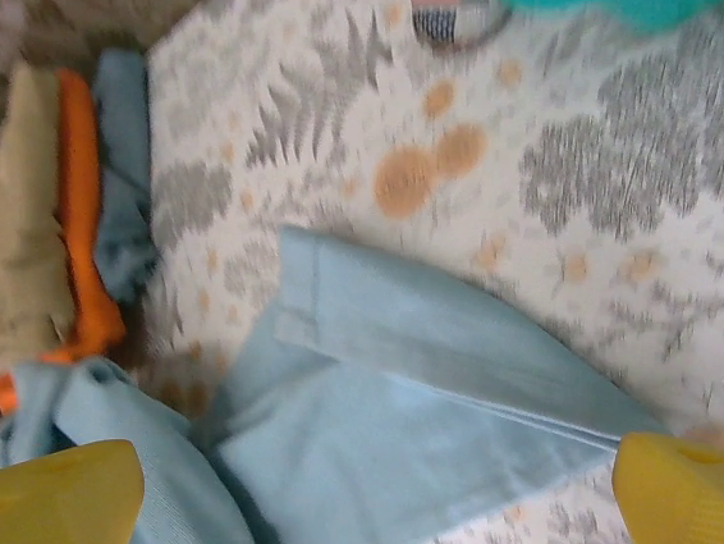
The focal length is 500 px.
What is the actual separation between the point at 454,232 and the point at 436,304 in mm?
49

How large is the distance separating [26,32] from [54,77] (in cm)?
9.9

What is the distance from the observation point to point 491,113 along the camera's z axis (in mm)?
282

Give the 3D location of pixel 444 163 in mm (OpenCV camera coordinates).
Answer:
(49, -65, 297)

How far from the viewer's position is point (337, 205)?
13.71 inches

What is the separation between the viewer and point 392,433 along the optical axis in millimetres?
296

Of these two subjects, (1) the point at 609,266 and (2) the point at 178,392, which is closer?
(1) the point at 609,266

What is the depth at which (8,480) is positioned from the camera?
76 mm

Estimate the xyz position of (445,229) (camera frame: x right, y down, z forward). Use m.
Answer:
(0.049, -0.025, 0.291)

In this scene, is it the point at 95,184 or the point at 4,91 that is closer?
the point at 95,184

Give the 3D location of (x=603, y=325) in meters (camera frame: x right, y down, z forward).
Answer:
(0.113, 0.025, 0.231)

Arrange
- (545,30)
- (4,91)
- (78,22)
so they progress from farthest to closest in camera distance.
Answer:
(4,91) > (78,22) > (545,30)

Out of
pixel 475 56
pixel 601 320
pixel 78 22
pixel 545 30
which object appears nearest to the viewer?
pixel 601 320

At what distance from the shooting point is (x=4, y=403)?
2.029 feet

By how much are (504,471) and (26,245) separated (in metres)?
0.409

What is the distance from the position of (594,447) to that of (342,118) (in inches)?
10.25

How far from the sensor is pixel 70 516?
0.245 feet

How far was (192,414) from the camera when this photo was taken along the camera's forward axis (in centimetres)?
42.0

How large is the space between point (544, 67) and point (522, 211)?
0.079 metres

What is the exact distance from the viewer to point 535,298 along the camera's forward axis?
0.253m

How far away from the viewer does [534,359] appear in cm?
23.4

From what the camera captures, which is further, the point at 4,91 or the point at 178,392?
the point at 4,91

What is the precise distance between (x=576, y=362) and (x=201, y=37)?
0.459 meters
